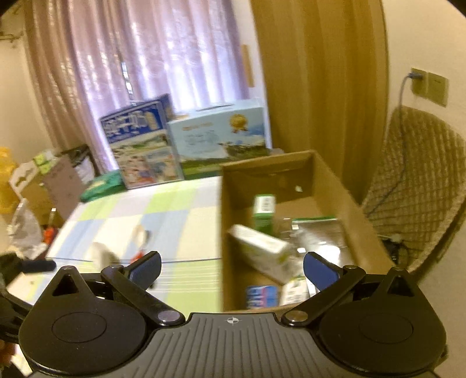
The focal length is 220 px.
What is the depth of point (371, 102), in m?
0.652
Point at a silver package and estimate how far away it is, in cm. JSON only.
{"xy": [323, 235], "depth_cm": 35.3}
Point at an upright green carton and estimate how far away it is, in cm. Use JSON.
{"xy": [263, 213], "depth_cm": 34.5}
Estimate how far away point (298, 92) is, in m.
0.648
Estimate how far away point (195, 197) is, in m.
0.618
